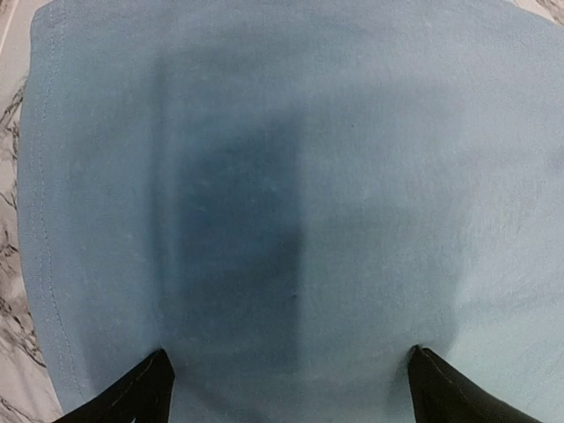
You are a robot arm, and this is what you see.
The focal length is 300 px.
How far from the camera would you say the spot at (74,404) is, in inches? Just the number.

3.9

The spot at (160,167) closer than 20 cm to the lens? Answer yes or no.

yes

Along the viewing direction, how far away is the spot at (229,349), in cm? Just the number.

9.6

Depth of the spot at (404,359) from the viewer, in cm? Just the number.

9.6

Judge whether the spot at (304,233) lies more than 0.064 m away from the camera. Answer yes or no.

yes

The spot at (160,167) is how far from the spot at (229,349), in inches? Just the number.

2.6

